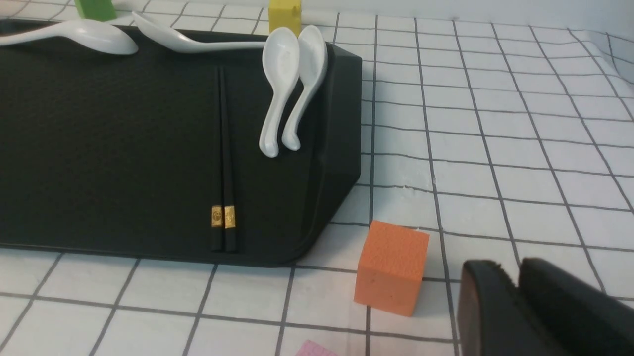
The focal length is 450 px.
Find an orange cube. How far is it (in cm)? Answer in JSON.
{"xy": [392, 267], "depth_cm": 23.6}
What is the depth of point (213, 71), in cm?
44.5
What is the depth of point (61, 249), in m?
0.281
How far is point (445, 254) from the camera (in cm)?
28.6
